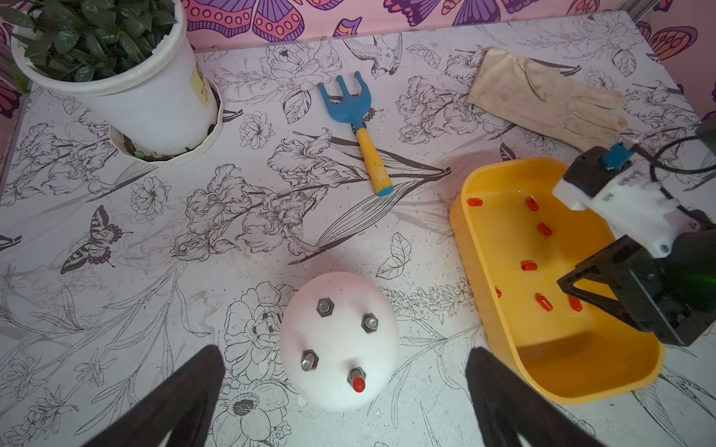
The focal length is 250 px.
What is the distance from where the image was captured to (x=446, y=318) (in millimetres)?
320

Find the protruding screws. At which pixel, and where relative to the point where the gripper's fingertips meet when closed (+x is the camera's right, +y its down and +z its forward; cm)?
(325, 307), offset (-1.8, 1.9, 11.5)

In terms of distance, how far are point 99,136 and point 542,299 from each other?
0.672 m

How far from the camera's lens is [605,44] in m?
0.481

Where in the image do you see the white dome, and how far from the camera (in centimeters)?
[344,337], 20.1 centimeters

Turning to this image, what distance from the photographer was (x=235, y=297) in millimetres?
320

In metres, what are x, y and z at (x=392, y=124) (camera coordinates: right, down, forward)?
(0.076, -0.146, 0.409)

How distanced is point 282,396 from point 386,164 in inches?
12.50

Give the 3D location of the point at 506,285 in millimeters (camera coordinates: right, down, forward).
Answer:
(212, 82, 332)

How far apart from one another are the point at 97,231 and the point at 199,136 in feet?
0.596

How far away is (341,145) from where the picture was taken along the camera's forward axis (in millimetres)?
393

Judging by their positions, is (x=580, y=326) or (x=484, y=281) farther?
(x=580, y=326)

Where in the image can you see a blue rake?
[361,127]

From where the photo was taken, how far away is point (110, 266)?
32.7 centimetres

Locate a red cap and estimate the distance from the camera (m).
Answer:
(359,383), 0.179 m

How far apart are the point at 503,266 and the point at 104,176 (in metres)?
0.578

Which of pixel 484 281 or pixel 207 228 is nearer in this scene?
pixel 484 281

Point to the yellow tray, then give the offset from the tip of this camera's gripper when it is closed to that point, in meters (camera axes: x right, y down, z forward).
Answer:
(581,360), offset (0.277, 0.105, 0.199)

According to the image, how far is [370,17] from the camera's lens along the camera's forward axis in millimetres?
470

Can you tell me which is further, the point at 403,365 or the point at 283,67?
the point at 283,67

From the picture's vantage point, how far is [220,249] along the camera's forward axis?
1.109ft

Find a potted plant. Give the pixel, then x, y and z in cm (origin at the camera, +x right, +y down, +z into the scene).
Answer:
[147, 97], at (-21.9, -12.6, 27.7)

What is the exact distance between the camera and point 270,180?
372mm
